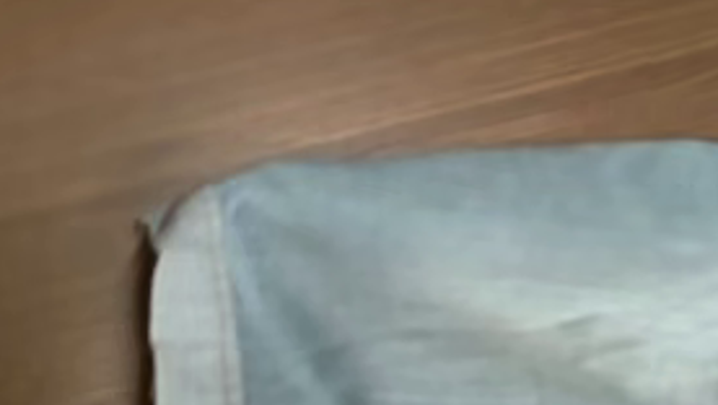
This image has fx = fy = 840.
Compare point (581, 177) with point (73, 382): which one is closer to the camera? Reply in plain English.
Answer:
It's point (73, 382).
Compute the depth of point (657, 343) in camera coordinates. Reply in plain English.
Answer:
About 41.9 centimeters from the camera.
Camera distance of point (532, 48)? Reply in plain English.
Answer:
Estimated at 43.1 centimeters.
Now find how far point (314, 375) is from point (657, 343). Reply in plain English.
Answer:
The distance is about 17.2 centimeters.
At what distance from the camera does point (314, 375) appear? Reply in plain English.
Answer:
Depth: 37.9 centimeters.
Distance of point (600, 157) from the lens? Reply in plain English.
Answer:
42.9 centimeters, roughly.
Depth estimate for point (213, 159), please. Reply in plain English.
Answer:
38.6 centimeters or so.
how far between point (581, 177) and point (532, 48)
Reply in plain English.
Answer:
approx 7.0 centimeters
